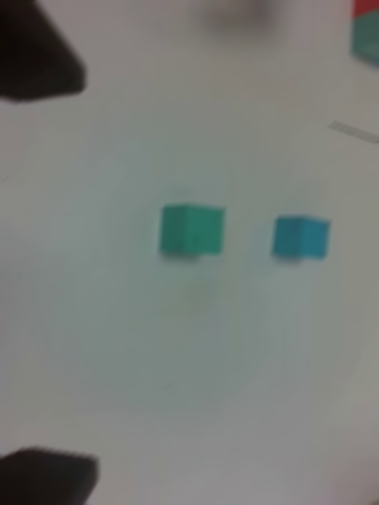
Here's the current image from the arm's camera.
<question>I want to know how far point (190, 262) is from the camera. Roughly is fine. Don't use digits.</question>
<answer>forty-five centimetres</answer>
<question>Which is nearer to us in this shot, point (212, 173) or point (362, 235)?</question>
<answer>point (212, 173)</answer>
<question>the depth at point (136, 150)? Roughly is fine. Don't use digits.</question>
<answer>forty centimetres</answer>
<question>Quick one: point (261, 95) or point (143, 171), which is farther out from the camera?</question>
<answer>point (261, 95)</answer>
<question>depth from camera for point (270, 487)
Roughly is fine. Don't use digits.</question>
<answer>fifty-four centimetres</answer>
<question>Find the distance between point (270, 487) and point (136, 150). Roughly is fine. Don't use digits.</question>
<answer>thirty-nine centimetres</answer>
